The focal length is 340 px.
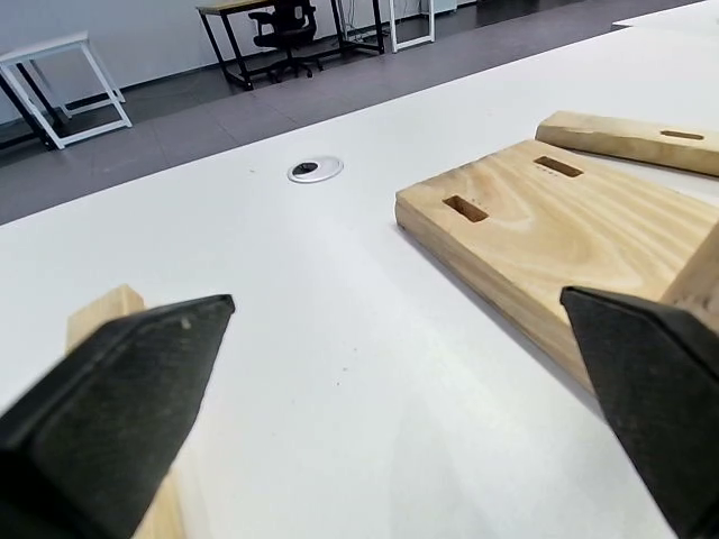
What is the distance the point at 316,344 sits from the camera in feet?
0.666

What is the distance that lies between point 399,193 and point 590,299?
0.194m

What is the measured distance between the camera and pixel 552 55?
1.763 feet

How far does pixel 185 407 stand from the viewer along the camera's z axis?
0.074m

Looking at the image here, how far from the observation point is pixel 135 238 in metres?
0.309

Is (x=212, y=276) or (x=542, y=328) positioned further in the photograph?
(x=212, y=276)

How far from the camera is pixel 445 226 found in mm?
222

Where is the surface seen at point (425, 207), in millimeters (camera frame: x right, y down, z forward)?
(40, -57, 241)

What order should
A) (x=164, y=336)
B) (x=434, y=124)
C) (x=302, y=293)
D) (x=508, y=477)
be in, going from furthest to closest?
(x=434, y=124) → (x=302, y=293) → (x=508, y=477) → (x=164, y=336)

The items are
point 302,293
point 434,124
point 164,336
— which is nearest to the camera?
point 164,336

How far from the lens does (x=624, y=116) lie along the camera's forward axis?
1.223ft

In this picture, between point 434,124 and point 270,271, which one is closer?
point 270,271

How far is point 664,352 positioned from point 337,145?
1.311ft

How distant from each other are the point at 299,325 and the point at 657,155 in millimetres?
316

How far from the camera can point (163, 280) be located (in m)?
0.267

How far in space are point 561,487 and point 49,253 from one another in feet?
1.377

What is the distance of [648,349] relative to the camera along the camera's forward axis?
0.064 meters

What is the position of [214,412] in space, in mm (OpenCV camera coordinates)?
(-82, 66, 180)

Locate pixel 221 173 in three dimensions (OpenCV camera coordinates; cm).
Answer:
(-16.6, -12.8, 38.3)

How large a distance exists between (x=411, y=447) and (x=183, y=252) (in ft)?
0.802

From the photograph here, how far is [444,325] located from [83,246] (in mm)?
329

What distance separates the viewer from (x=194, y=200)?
0.347 metres

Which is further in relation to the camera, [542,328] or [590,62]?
[590,62]
